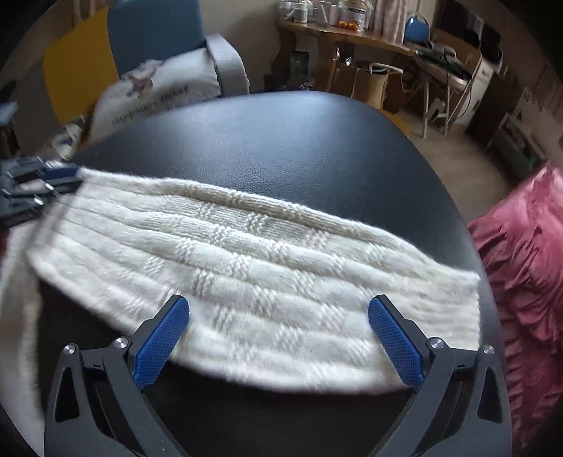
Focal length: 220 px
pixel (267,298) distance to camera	13 centimeters
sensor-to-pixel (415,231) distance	16 centimeters
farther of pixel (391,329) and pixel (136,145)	Pixel (136,145)
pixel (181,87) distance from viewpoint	49 centimeters
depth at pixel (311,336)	12 centimeters
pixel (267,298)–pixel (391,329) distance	8 centimeters
